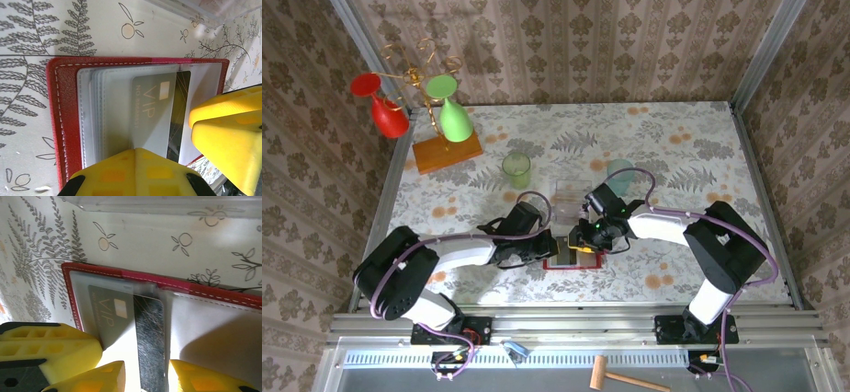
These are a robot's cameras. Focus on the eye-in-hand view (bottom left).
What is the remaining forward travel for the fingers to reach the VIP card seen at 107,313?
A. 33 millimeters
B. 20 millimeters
A
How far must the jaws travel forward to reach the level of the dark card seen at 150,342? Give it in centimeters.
1.5 centimeters
